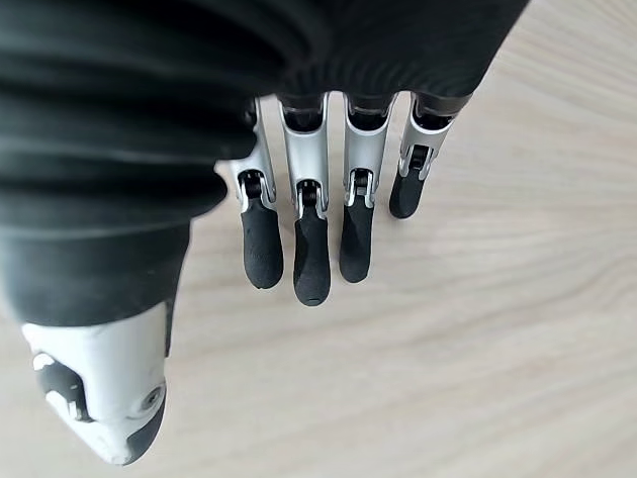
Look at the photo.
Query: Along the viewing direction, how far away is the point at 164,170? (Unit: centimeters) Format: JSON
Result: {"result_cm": 4.4}
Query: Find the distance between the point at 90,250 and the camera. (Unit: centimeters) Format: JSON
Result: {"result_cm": 4.1}
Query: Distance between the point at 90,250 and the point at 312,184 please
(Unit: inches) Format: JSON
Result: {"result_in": 4.6}
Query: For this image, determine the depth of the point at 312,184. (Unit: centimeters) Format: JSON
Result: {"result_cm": 15.0}
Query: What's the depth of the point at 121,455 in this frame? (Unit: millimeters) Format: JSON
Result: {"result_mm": 83}
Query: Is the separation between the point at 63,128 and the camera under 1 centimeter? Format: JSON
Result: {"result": false}
